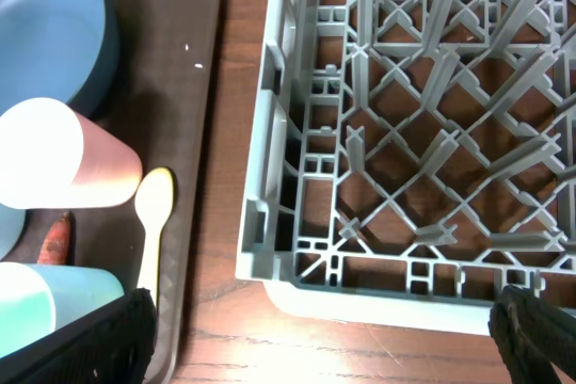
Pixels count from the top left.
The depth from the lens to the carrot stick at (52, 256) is 29 cm.
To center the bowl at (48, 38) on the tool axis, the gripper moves 27 cm left and 7 cm up.
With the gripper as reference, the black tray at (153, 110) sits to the left.
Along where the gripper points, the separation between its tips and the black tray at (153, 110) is 25 cm.
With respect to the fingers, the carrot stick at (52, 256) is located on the left.
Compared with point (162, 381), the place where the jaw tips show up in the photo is higher.
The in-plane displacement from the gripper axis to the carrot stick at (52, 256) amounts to 22 cm left and 10 cm down.
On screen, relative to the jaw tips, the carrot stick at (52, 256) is higher.
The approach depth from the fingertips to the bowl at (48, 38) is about 30 cm.
